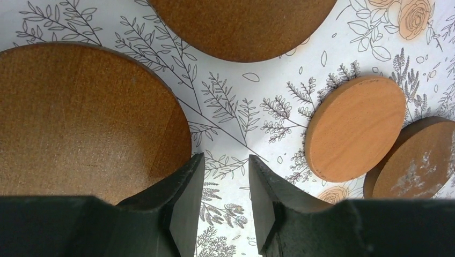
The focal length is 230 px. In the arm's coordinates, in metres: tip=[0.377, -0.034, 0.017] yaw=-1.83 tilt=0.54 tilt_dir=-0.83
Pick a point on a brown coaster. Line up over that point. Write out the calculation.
Brown coaster: pixel (91, 118)
Where the gripper would land: (221, 154)
Gap right in the image ~ -0.069 m
Gap up in the image ~ 0.039 m
Image right, in the arm's axes = (cos(yaw), sin(yaw)) = (cos(-1.83), sin(-1.83)) = (-0.256, -0.967)
Image up, in the arm's axes = (-sin(yaw), cos(yaw)) = (0.967, -0.256)
Move = gap right * image right + gap up * image up = -0.069 * (-0.256, -0.967) + 0.039 * (0.967, -0.256) = (0.055, 0.057) m
Target = tip + move = (0.377, -0.034) + (0.055, 0.057) = (0.432, 0.023) m
Distance to move = sqrt(0.055**2 + 0.057**2) = 0.079 m
Lined up before moving (within 0.02 m)? 0.079 >= 0.02, so no
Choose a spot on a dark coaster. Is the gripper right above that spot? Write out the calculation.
Dark coaster: pixel (241, 21)
Where the gripper would land: (221, 154)
Gap right in the image ~ 0.007 m
Gap up in the image ~ 0.082 m
Image right, in the arm's axes = (cos(yaw), sin(yaw)) = (cos(-1.83), sin(-1.83)) = (-0.256, -0.967)
Image up, in the arm's axes = (-sin(yaw), cos(yaw)) = (0.967, -0.256)
Move = gap right * image right + gap up * image up = 0.007 * (-0.256, -0.967) + 0.082 * (0.967, -0.256) = (0.078, -0.028) m
Target = tip + move = (0.377, -0.034) + (0.078, -0.028) = (0.455, -0.062) m
Distance to move = sqrt(0.078**2 + (-0.028)**2) = 0.083 m
Lined up (within 0.02 m)? 0.083 >= 0.02, so no
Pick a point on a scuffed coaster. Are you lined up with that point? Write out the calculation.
Scuffed coaster: pixel (416, 168)
Where the gripper would land: (221, 154)
Gap right in the image ~ 0.187 m
Gap up in the image ~ -0.041 m
Image right, in the arm's axes = (cos(yaw), sin(yaw)) = (cos(-1.83), sin(-1.83)) = (-0.256, -0.967)
Image up, in the arm's axes = (-sin(yaw), cos(yaw)) = (0.967, -0.256)
Move = gap right * image right + gap up * image up = 0.187 * (-0.256, -0.967) + (-0.041) * (0.967, -0.256) = (-0.088, -0.170) m
Target = tip + move = (0.377, -0.034) + (-0.088, -0.170) = (0.289, -0.204) m
Distance to move = sqrt((-0.088)**2 + (-0.170)**2) = 0.191 m
Lined up (within 0.02 m)? 0.191 >= 0.02, so no
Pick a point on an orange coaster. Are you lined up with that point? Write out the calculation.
Orange coaster: pixel (354, 128)
Where the gripper would land: (221, 154)
Gap right in the image ~ 0.102 m
Gap up in the image ~ 0.009 m
Image right, in the arm's axes = (cos(yaw), sin(yaw)) = (cos(-1.83), sin(-1.83)) = (-0.256, -0.967)
Image up, in the arm's axes = (-sin(yaw), cos(yaw)) = (0.967, -0.256)
Move = gap right * image right + gap up * image up = 0.102 * (-0.256, -0.967) + 0.009 * (0.967, -0.256) = (-0.017, -0.101) m
Target = tip + move = (0.377, -0.034) + (-0.017, -0.101) = (0.360, -0.135) m
Distance to move = sqrt((-0.017)**2 + (-0.101)**2) = 0.102 m
Lined up (within 0.02 m)? 0.102 >= 0.02, so no
